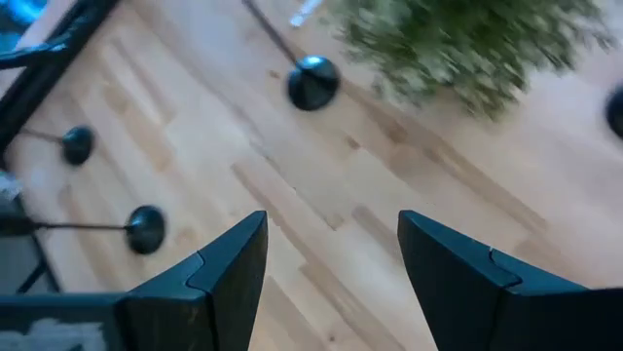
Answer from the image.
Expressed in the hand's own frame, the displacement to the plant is 8.4 cm right, 6.2 cm up and 10.6 cm forward.
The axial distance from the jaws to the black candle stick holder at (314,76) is 29.6 cm.
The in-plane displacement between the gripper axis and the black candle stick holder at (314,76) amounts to 0.5 cm left and 3.2 cm up.
